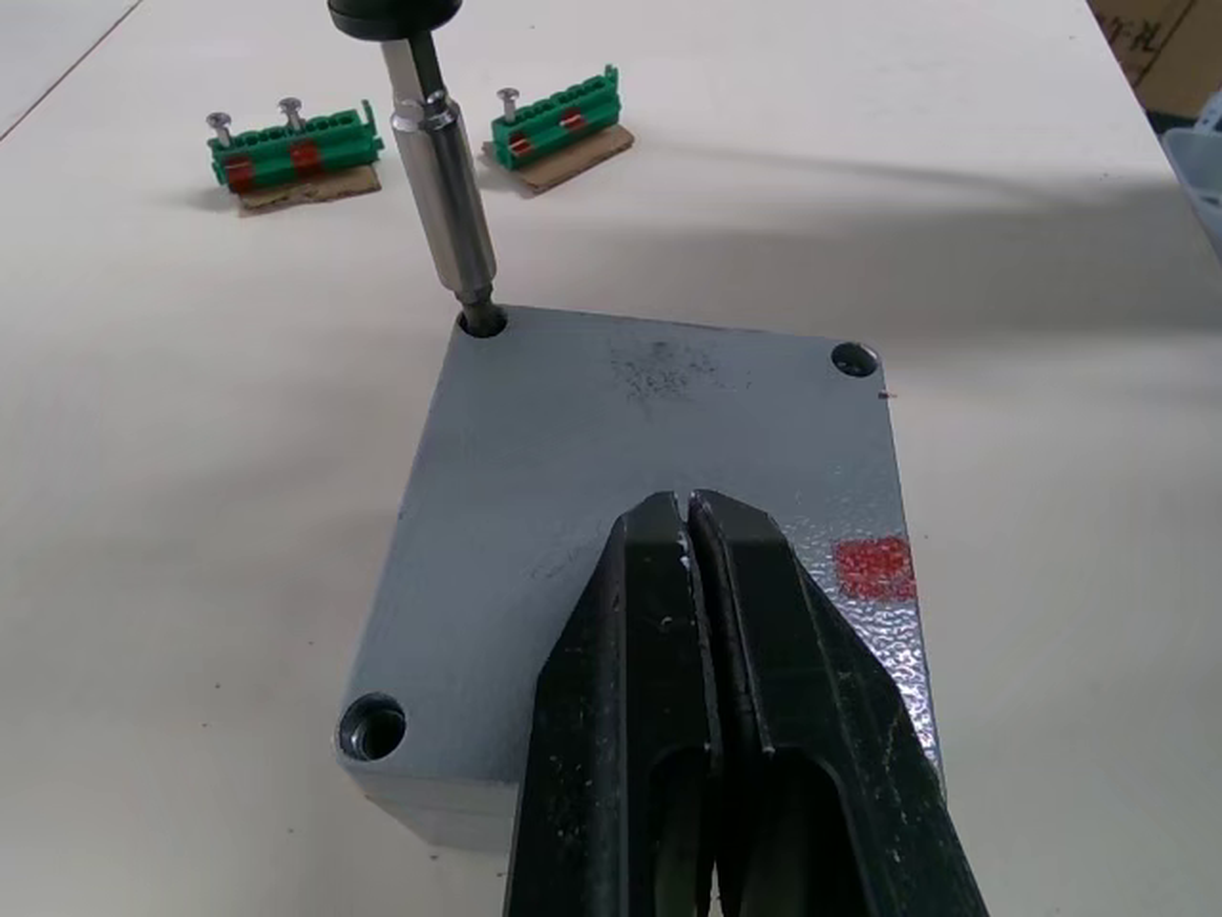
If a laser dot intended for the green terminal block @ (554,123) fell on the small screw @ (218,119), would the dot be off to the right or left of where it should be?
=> Left.
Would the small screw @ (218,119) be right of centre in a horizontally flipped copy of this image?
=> Yes.
